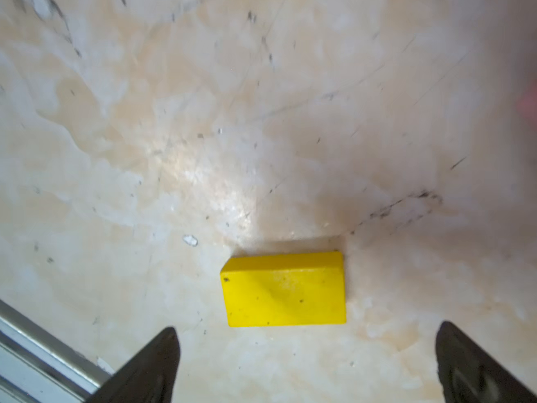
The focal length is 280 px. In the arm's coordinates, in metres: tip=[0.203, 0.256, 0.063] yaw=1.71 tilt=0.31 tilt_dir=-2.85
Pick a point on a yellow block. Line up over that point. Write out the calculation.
Yellow block: at (278, 290)
Where the gripper would land: (308, 289)
Error right in the picture: about -0.015 m
Error up in the picture: about -0.001 m
Picture right, in the arm's axes = (cos(yaw), sin(yaw)) = (cos(1.71), sin(1.71)) = (-0.139, 0.990)
Picture up, in the arm's axes = (-sin(yaw), cos(yaw)) = (-0.990, -0.139)
Move = error right * picture right + error up * picture up = -0.015 * (-0.139, 0.990) + (-0.001) * (-0.990, -0.139) = (0.003, -0.015) m
Goal = tip + move = (0.203, 0.256) + (0.003, -0.015) = (0.206, 0.241) m
Distance to move = sqrt(0.003^2 + (-0.015)^2) = 0.015 m
Lined up before the move (within 0.02 m)? 0.015 < 0.02, so yes
